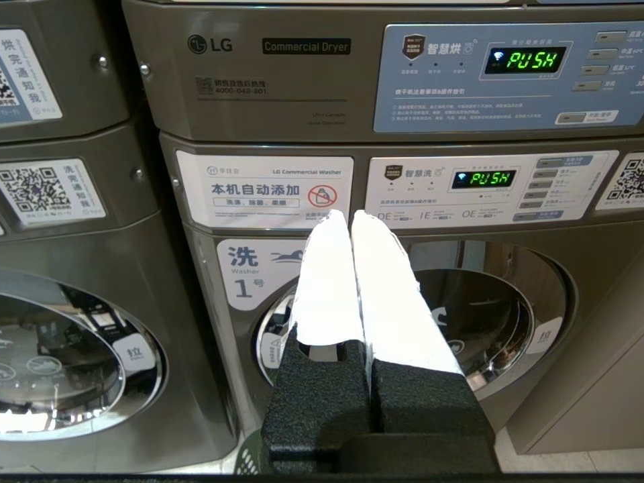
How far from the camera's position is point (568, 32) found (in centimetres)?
38.2

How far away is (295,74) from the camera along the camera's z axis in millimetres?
394

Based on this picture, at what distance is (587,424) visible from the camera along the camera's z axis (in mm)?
1065

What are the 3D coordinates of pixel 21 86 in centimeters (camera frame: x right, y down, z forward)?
(-28.2, -14.6, 40.5)

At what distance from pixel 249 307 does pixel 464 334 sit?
391 mm

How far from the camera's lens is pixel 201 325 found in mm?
767

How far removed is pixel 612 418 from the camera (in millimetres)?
1051

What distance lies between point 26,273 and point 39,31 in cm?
33.3

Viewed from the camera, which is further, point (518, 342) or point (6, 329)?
point (518, 342)

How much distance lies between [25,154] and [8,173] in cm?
3.5

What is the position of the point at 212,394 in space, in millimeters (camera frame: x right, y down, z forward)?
(-230, 320, 915)

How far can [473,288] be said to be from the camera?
68.4cm

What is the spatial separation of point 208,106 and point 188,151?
0.064 metres

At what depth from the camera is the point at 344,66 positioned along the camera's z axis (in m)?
0.389

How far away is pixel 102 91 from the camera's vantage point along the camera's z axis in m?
0.437

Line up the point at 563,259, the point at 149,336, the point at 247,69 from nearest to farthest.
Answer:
the point at 247,69, the point at 563,259, the point at 149,336

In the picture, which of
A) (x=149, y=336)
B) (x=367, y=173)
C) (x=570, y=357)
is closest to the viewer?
(x=367, y=173)

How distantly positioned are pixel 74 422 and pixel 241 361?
388mm

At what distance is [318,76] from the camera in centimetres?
39.6

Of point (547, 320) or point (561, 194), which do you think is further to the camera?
point (547, 320)

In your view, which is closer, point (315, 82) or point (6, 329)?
point (315, 82)

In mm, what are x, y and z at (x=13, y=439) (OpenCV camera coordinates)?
(-611, 390, 848)

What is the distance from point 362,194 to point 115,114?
278mm
